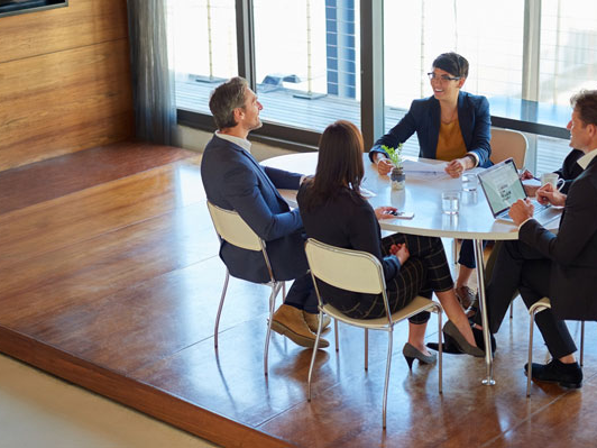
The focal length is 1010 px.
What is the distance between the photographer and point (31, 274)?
5401 millimetres

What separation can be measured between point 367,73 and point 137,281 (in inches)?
89.5

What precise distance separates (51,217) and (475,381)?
3281 millimetres

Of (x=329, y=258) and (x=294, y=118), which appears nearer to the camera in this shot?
(x=329, y=258)

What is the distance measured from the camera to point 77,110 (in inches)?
307

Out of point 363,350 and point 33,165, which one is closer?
point 363,350

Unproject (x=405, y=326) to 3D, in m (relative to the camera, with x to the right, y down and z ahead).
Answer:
(0.49, 0.47, 4.67)

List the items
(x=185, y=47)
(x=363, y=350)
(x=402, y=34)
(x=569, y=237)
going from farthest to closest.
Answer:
(x=185, y=47), (x=402, y=34), (x=363, y=350), (x=569, y=237)

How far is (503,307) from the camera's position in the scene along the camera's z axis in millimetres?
4079

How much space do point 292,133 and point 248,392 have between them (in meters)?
3.56

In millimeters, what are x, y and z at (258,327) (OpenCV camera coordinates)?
(-184, 478, 4668)

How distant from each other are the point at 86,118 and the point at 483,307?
15.3ft

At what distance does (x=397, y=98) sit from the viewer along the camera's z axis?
6.66m

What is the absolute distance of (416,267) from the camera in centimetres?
393

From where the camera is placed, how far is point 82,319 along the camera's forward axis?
15.8 feet

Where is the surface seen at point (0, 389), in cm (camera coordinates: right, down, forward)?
(-133, 73, 445)

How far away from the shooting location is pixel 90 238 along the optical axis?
5925 millimetres

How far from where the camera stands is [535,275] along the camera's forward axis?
3.91 m

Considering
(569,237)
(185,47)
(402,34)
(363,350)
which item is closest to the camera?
(569,237)

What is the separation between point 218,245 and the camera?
5702 millimetres

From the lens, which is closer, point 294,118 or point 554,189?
point 554,189

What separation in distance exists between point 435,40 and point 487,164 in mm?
1589

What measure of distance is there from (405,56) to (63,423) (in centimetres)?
344
